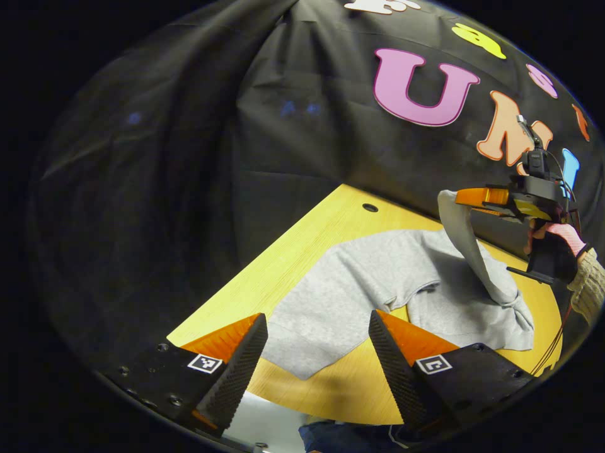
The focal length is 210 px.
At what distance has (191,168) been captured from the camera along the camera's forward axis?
479 millimetres

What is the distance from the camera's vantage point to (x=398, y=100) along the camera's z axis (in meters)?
0.451

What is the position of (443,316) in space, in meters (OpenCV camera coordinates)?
(0.244, 0.180, 0.255)

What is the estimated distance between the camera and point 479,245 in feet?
1.469

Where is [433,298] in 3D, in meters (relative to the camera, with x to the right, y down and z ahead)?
(0.240, 0.153, 0.294)

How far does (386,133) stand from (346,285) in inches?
20.92

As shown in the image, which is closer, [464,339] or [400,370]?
[400,370]

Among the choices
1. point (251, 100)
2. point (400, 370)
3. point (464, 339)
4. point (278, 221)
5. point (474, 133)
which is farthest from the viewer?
point (278, 221)

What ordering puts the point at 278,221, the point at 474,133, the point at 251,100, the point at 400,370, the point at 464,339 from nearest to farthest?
1. the point at 400,370
2. the point at 464,339
3. the point at 474,133
4. the point at 251,100
5. the point at 278,221

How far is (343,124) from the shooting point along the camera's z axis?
57.4 cm

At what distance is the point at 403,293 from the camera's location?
11.80 inches

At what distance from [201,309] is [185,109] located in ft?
1.637

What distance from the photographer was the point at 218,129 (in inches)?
19.92

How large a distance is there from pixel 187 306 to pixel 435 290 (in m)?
0.777

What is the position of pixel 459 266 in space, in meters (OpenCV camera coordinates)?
(0.375, 0.109, 0.370)

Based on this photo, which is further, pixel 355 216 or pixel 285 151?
pixel 285 151

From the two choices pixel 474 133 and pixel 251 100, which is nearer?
pixel 474 133

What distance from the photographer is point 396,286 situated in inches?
12.25

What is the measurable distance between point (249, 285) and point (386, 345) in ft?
0.781

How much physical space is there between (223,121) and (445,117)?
0.677 meters

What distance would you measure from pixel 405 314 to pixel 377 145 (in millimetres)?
557

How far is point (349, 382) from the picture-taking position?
17.0 centimetres

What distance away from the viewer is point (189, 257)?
1.946 ft
